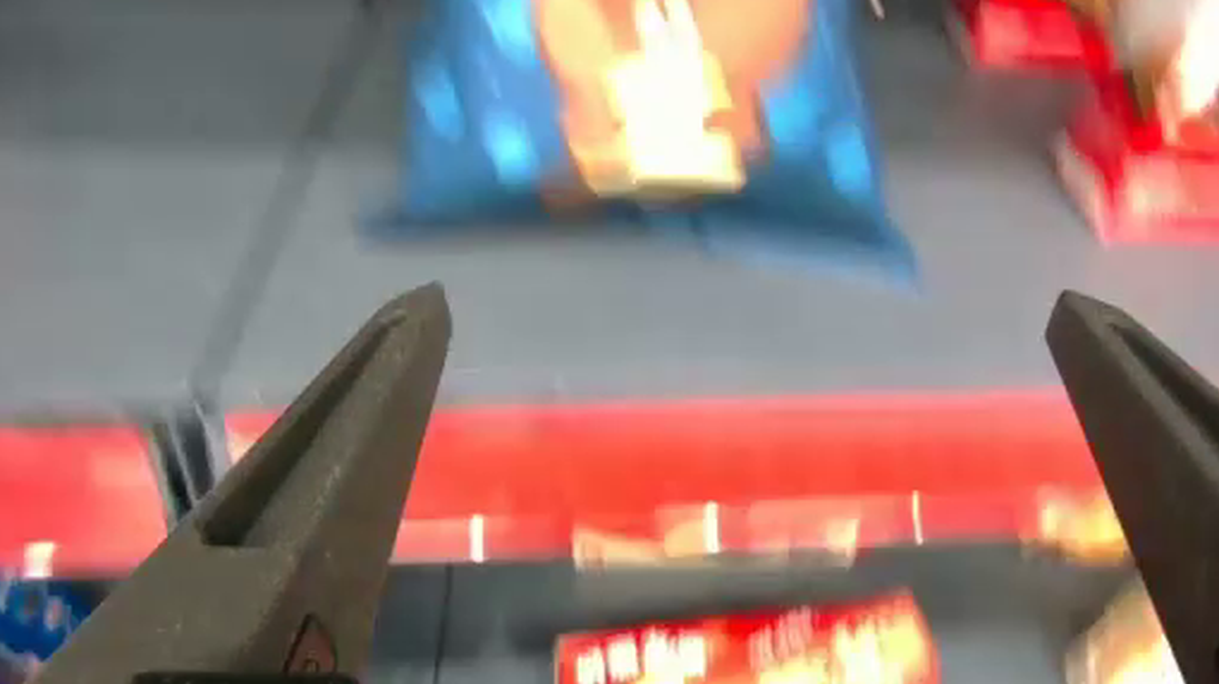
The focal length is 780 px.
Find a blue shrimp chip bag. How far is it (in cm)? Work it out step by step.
Position in the image: (636, 87)
Opposite edges: (416, 51), (861, 89)
Size in the image = √((861 - 416)² + (89 - 51)²) = 447 px
Real size ≈ 15.1 cm
Depth = focal length · real size / size in the image = 780 · 15.1 / 447 = 26.3 cm
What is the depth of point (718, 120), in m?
0.25
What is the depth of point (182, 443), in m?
0.23
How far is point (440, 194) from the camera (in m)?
0.27
